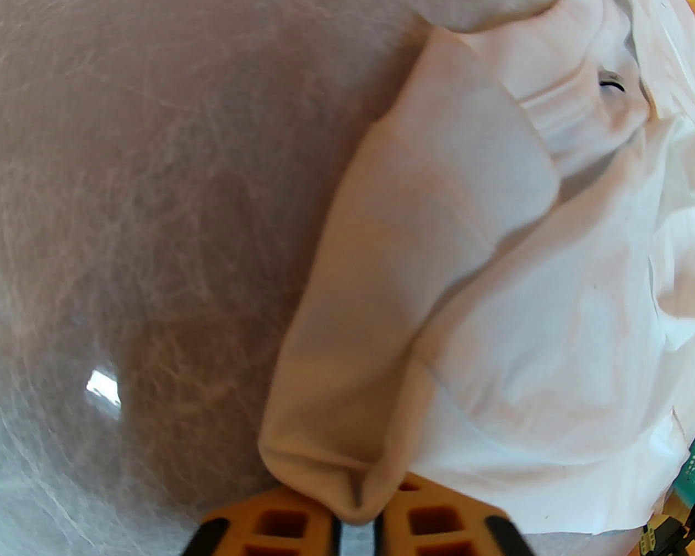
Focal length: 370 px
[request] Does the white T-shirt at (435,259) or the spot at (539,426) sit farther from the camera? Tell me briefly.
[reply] The farther one is the spot at (539,426).
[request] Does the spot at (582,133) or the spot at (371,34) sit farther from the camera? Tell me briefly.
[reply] The farther one is the spot at (582,133).
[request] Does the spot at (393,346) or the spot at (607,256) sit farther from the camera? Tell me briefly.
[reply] The farther one is the spot at (607,256).
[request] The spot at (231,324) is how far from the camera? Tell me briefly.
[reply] The depth is 7.3 cm.
